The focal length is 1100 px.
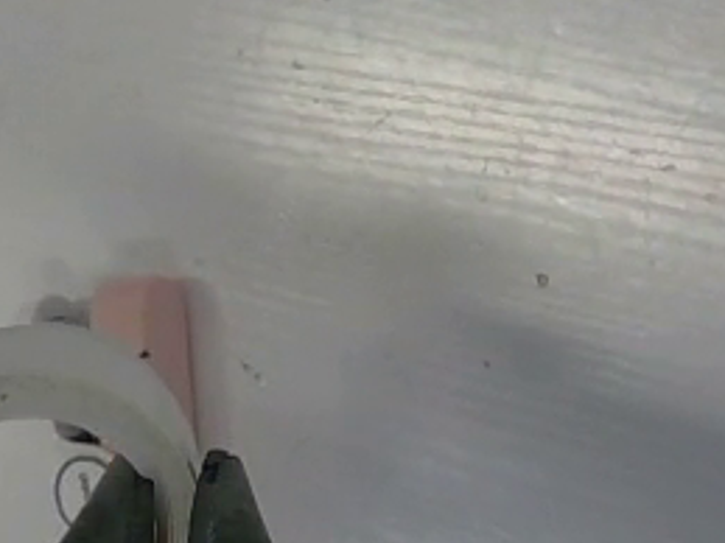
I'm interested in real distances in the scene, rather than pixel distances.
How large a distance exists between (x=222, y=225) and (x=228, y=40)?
46mm

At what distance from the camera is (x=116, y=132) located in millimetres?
290

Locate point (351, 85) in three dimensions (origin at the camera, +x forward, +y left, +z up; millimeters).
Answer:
(264, 3, 43)

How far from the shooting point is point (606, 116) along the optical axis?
24.2 centimetres

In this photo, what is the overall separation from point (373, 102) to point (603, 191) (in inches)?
2.23

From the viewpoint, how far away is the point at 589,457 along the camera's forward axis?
24.6 cm

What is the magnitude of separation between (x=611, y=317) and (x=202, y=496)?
5.54 inches

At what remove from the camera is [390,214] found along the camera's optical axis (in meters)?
0.26

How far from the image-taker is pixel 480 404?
25.5 cm

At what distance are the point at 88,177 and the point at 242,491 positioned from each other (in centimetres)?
18.5

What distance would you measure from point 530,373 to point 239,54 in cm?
10.5

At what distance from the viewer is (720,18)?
0.763ft

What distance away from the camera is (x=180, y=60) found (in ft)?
0.92

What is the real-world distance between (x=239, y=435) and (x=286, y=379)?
0.02m

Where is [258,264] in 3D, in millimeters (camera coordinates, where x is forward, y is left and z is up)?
(275, 26, 2)

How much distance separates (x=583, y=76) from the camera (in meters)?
0.24

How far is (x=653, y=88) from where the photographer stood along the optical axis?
0.24 meters

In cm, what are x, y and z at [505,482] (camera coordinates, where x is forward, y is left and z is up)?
(25.3, -3.2, -4.8)
